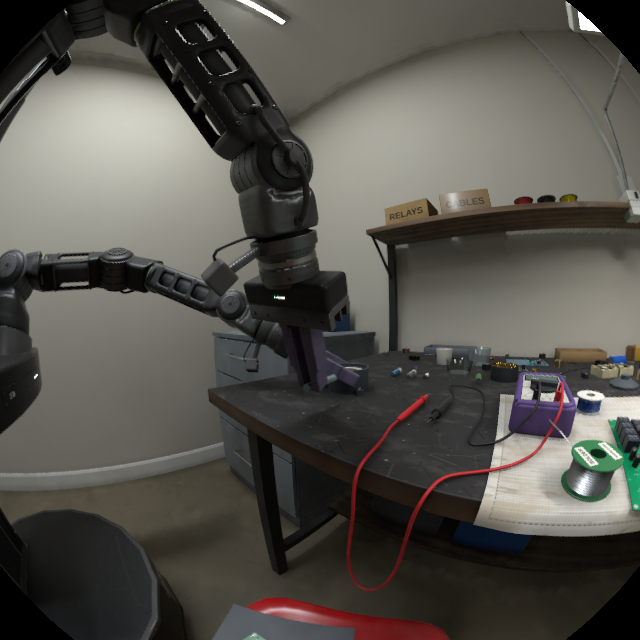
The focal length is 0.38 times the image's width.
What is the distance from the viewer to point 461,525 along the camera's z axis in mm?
426

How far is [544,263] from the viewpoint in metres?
0.596

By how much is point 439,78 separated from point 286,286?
1.539 m

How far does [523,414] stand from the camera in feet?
0.640

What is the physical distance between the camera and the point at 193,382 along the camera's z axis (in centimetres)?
115.7

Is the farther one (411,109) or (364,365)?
(411,109)

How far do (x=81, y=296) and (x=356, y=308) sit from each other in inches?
52.80

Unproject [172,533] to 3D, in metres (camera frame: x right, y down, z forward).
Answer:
(-0.579, 0.839, 0.561)

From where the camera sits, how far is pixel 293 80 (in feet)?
3.598

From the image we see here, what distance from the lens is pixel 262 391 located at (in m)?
0.444

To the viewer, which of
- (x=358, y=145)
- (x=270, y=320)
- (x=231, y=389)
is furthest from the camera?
(x=358, y=145)

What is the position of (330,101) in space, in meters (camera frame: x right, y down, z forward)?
(0.076, -1.582, 1.257)

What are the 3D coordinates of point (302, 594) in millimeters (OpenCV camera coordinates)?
(-53, 837, 394)

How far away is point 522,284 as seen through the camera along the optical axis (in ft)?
2.180

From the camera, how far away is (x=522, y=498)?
102 mm

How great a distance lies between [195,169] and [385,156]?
1070 millimetres

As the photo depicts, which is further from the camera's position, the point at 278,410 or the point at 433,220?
the point at 433,220

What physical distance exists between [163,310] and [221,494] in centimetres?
95.0

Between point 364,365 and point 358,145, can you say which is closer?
point 364,365

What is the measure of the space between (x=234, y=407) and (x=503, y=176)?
1.174 m

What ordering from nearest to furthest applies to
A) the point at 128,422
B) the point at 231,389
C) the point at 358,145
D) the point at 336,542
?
the point at 231,389 < the point at 336,542 < the point at 128,422 < the point at 358,145

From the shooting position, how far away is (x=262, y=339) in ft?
1.465

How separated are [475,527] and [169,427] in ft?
4.533
